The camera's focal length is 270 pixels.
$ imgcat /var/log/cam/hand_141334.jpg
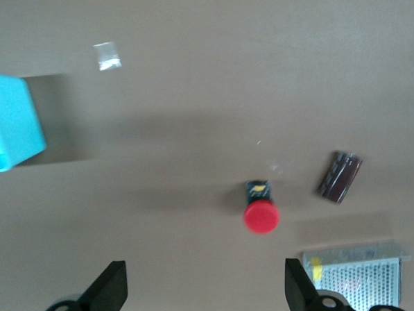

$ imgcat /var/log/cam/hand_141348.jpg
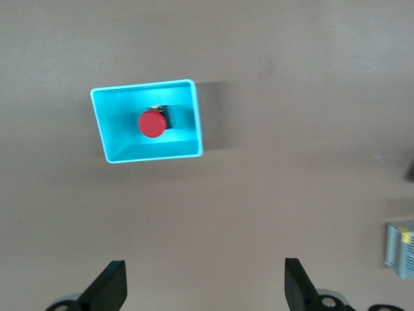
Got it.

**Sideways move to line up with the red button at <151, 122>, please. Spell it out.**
nine centimetres to the left

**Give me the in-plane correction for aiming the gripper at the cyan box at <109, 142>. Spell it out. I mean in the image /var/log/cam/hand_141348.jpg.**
sixteen centimetres to the left / seven centimetres up

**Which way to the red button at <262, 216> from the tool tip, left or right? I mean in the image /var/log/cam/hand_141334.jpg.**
right

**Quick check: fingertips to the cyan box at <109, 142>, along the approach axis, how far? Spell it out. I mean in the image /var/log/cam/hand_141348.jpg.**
twenty-five centimetres

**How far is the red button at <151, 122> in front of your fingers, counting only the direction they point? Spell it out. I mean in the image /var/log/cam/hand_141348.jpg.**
twenty-two centimetres

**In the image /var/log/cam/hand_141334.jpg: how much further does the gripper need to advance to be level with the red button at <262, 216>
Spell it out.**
thirteen centimetres

